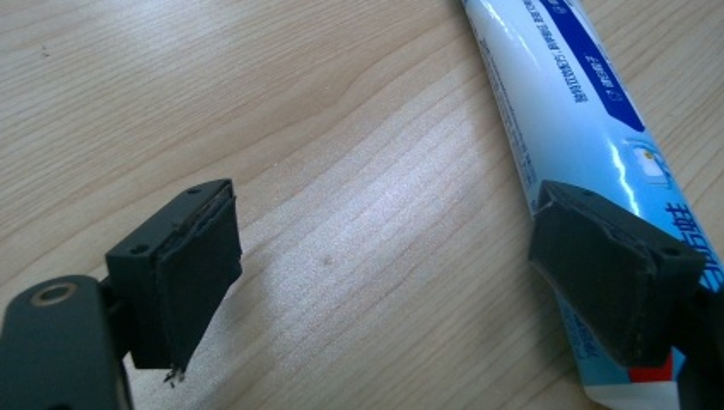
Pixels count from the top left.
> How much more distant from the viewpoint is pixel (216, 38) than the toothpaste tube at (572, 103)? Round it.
4 cm.
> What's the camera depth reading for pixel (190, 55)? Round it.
15 cm.
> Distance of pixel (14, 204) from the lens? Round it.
12 cm.
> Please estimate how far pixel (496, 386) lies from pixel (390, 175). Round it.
7 cm.
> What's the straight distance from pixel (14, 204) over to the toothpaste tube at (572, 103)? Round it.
18 cm.
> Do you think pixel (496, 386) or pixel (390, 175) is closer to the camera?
Pixel (496, 386).
